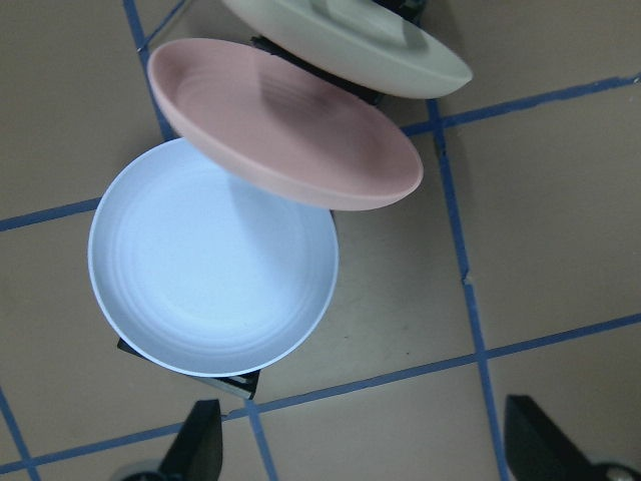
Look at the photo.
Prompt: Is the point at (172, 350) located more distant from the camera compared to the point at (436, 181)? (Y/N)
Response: N

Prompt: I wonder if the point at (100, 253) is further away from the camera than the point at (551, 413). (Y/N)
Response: N

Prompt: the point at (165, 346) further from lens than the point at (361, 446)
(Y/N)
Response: N

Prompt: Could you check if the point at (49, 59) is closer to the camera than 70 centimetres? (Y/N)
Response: Y

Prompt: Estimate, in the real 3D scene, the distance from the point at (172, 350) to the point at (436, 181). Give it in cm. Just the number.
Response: 28.0

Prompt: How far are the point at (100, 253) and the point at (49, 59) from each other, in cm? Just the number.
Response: 18.3

